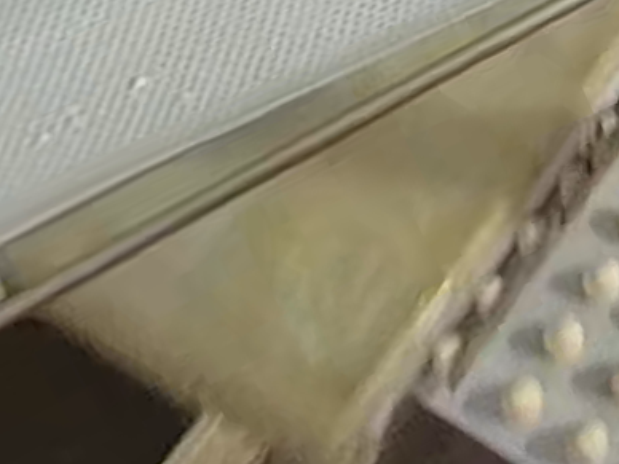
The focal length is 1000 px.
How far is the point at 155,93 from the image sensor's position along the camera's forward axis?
33.0 cm

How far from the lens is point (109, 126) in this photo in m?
0.325

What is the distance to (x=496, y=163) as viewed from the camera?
0.482 meters

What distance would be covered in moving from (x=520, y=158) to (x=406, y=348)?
0.354 ft

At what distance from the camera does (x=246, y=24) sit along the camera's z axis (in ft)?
1.105

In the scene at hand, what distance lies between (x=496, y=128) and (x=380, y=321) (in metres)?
0.113

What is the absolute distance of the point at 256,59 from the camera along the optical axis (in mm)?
338

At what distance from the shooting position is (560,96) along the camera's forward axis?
499 mm

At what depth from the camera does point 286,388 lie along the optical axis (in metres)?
0.462

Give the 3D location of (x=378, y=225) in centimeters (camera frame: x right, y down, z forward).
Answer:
(3.4, -0.3, 49.1)

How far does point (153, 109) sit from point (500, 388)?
100.5 cm

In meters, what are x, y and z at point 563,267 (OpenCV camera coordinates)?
(0.336, 0.048, 1.296)

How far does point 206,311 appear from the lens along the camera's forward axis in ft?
1.643

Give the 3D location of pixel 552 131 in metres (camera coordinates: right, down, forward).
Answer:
(0.120, -0.050, 0.483)

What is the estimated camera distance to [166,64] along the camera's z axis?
0.332 meters

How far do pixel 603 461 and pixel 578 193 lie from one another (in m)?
0.359
